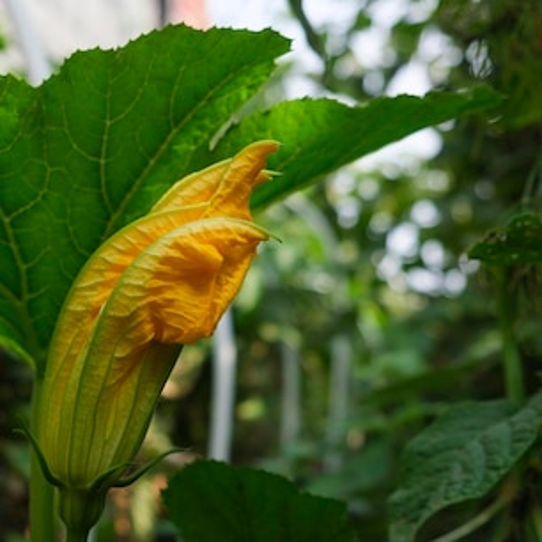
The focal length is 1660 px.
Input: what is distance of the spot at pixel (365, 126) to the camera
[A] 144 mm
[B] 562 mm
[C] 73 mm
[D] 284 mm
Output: [B]
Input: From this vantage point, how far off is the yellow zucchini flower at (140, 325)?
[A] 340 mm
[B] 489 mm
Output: [B]
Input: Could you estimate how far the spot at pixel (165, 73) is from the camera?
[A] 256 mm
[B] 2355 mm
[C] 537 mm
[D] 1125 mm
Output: [C]
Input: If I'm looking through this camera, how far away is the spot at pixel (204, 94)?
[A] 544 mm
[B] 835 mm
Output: [A]
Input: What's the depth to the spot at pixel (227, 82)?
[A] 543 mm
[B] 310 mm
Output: [A]
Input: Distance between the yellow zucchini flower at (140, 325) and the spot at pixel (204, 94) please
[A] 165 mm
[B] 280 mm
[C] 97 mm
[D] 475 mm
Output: [C]
